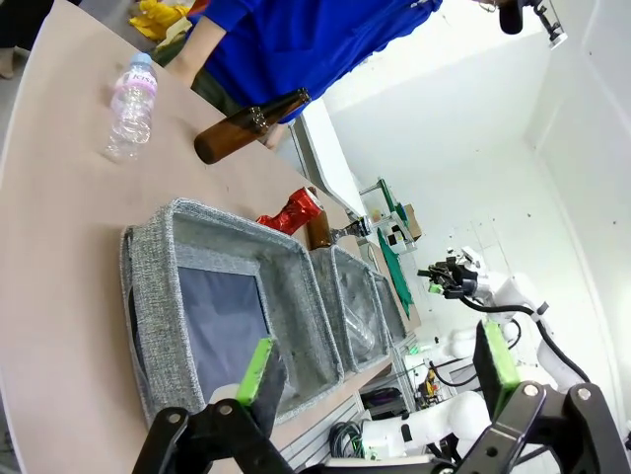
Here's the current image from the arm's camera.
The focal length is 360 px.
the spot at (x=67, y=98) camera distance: 0.299 m.
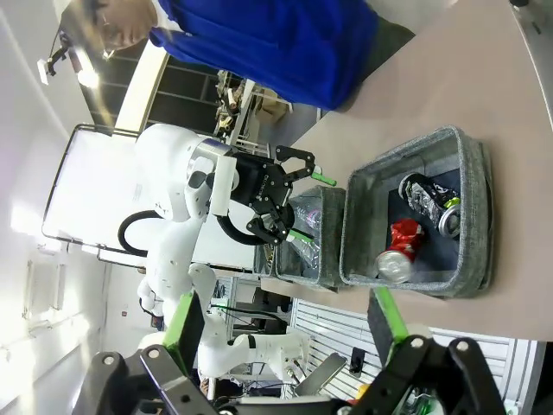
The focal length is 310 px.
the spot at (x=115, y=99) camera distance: 4.672 m.
